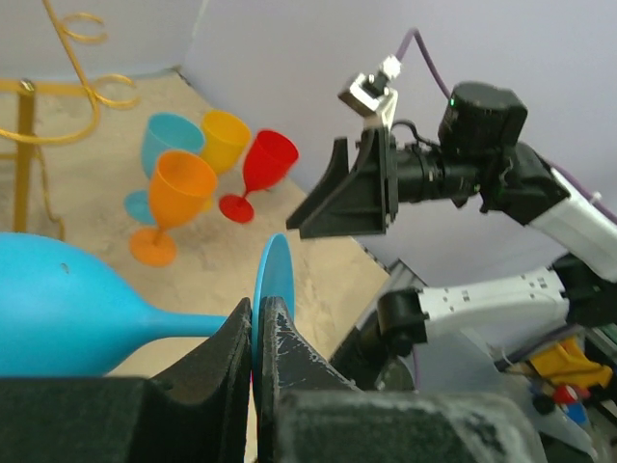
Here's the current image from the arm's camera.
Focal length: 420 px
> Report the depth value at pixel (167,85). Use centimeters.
95.1
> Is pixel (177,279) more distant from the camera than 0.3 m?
yes
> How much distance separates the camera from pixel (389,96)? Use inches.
16.6
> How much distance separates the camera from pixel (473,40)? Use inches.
28.7
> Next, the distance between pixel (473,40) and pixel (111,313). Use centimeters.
76.7
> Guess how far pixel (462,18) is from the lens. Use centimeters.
72.6
